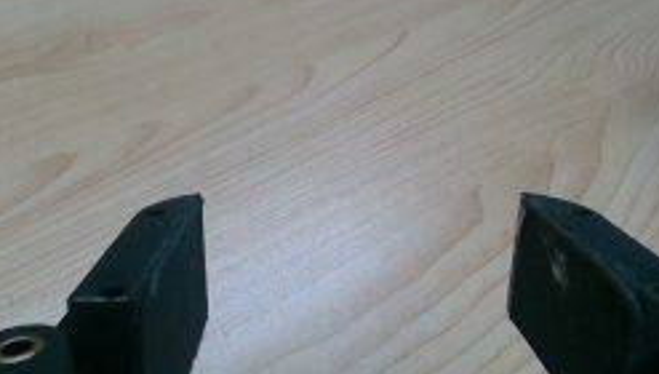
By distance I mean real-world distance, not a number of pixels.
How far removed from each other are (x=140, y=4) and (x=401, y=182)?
15.6 cm

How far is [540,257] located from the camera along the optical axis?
0.303ft

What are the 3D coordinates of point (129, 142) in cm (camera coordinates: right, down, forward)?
(-7.9, -1.7, 22.4)

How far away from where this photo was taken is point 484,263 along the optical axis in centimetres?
22.2

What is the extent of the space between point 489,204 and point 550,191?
3.3cm

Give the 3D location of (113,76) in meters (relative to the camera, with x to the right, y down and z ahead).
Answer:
(-0.093, -0.048, 0.245)

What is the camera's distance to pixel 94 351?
0.068m

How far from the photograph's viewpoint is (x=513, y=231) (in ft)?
0.774

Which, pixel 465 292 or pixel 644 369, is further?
pixel 465 292

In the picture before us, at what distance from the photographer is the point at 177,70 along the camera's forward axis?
0.255 m

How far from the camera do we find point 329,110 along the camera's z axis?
259 millimetres

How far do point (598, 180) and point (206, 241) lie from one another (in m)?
0.178

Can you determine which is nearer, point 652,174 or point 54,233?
point 54,233

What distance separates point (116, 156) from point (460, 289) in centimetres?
13.8

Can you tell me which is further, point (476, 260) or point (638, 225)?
point (638, 225)

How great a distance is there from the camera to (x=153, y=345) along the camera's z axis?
0.071 meters

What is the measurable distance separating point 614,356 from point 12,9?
0.279 metres

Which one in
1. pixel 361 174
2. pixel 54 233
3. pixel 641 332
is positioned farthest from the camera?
pixel 361 174

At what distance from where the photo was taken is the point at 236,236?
0.206 metres

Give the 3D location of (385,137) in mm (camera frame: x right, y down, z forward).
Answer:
(24, -21, 255)

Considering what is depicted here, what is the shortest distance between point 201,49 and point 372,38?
0.290ft

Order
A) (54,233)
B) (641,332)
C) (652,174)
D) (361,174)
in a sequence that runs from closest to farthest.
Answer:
(641,332) → (54,233) → (361,174) → (652,174)

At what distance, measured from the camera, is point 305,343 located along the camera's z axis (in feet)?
0.609
